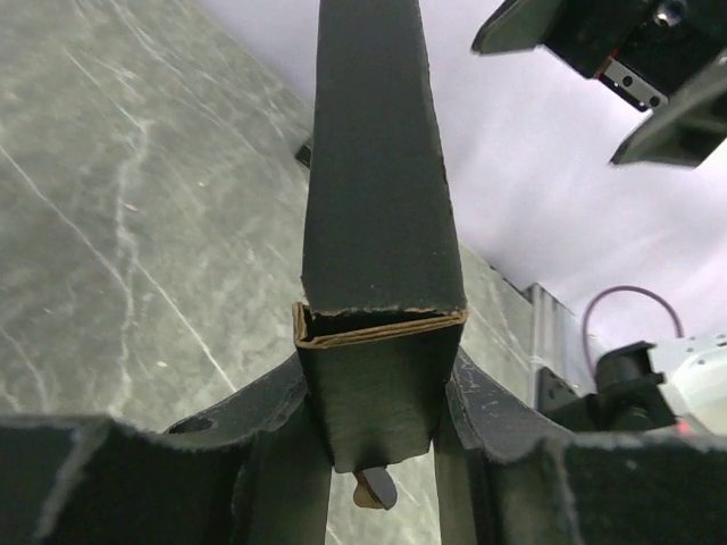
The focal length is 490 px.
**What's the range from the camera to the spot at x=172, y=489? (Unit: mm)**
The camera is 32 millimetres from the spot at x=172, y=489.

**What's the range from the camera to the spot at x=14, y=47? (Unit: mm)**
The camera is 439 millimetres from the spot at x=14, y=47.

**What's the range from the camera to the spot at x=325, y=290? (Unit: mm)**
The camera is 75 millimetres from the spot at x=325, y=290.

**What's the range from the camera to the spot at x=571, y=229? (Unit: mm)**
The camera is 723 millimetres from the spot at x=571, y=229.

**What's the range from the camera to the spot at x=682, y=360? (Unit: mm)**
The camera is 447 millimetres from the spot at x=682, y=360.

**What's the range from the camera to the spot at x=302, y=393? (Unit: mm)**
The camera is 93 millimetres from the spot at x=302, y=393.

